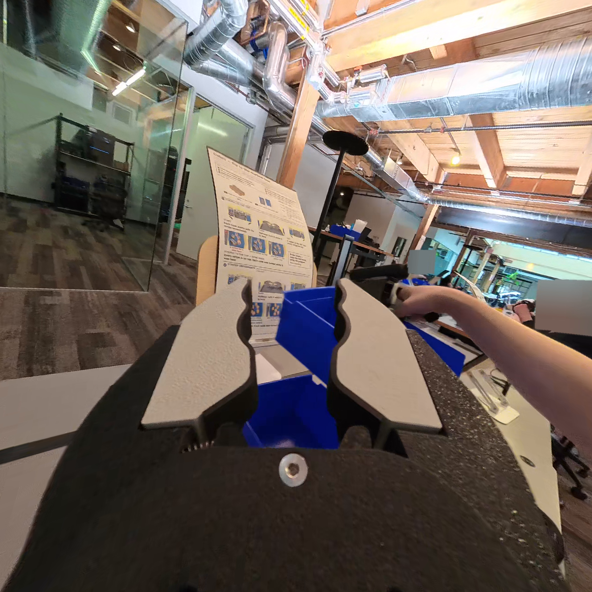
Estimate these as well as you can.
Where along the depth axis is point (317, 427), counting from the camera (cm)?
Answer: about 53.8 cm
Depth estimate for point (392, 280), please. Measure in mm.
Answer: about 507 mm
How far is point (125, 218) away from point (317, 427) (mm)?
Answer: about 4987 mm
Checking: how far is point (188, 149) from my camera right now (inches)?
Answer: about 156.8 in
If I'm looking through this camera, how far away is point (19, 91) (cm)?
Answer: about 324.3 cm
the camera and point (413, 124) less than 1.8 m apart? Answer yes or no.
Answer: no
